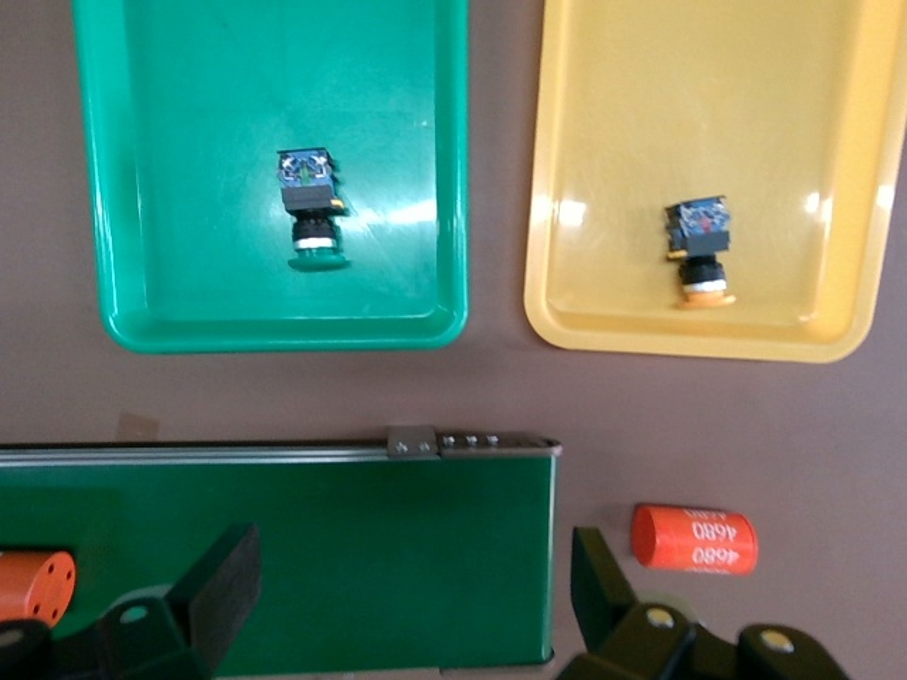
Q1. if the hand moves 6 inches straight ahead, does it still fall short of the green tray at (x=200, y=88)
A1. yes

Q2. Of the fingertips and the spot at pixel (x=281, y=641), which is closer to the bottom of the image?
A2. the spot at pixel (x=281, y=641)

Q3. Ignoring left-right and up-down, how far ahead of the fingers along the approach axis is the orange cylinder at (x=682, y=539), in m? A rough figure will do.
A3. 0.23 meters

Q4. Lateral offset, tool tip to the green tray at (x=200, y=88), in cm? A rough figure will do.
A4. left 17 centimeters

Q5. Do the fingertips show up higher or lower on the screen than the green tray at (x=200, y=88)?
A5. lower

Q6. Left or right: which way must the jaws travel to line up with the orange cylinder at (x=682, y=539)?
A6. right

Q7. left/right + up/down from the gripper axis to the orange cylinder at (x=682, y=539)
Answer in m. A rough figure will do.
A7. right 0.18 meters, then down 0.12 meters

